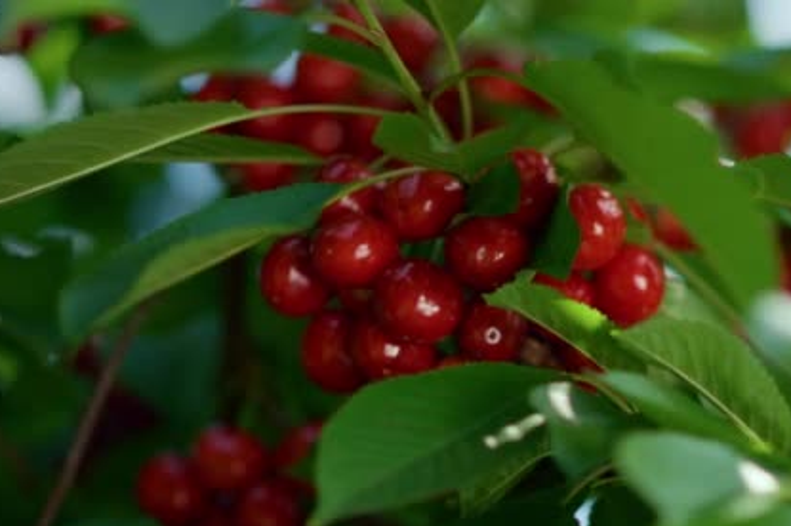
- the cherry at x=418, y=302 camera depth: 55.6 centimetres.
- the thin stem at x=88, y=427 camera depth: 65.4 centimetres.
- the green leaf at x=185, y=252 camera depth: 51.5 centimetres.
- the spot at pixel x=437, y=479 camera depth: 48.9 centimetres.
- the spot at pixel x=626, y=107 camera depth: 49.2 centimetres.
